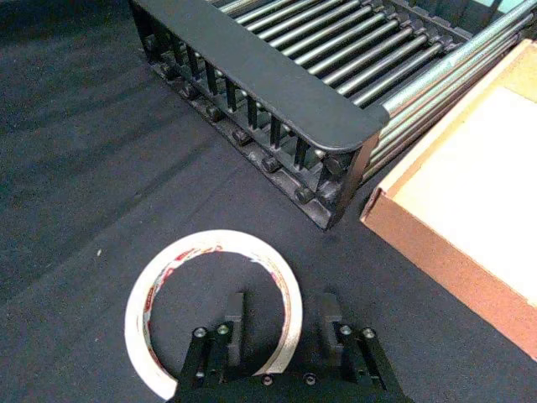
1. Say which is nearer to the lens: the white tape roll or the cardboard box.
white tape roll
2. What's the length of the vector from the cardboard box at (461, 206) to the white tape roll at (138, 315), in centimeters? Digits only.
21.1
